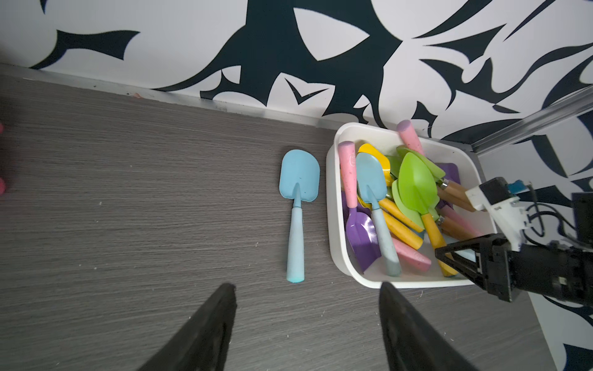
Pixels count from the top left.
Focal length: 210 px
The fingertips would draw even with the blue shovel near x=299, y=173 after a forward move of 27 centimetres.
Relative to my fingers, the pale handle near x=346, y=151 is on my right.
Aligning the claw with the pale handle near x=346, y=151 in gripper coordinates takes 7 centimetres right and 2 centimetres down.
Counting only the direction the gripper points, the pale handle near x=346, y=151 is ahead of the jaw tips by 24 centimetres.
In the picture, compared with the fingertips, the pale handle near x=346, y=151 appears higher.
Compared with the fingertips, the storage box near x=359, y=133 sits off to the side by 10 centimetres right.
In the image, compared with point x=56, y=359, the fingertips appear higher.
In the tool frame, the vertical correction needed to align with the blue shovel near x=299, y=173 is 7 centimetres down.
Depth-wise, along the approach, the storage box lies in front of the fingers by 31 centimetres.
